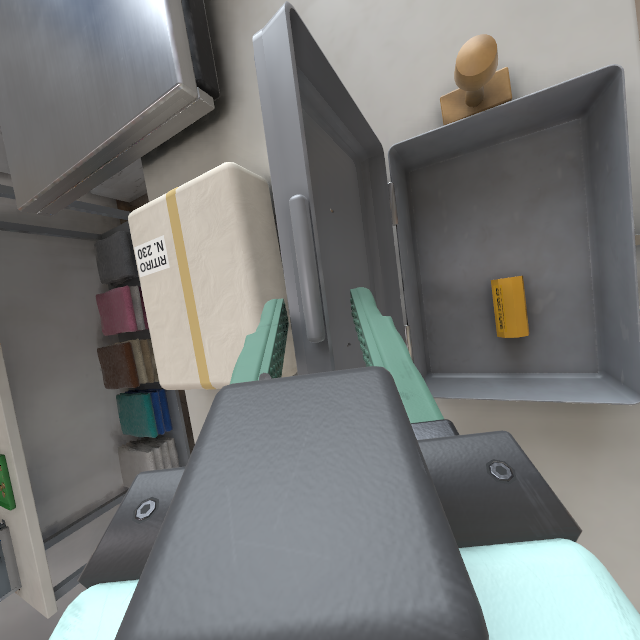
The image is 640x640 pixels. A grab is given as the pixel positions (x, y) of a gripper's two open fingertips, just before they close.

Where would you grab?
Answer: [[480, 309], [536, 303]]

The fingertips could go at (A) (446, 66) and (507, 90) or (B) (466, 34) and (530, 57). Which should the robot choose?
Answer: A

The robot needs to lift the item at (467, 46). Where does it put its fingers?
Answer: [[441, 89], [511, 67]]

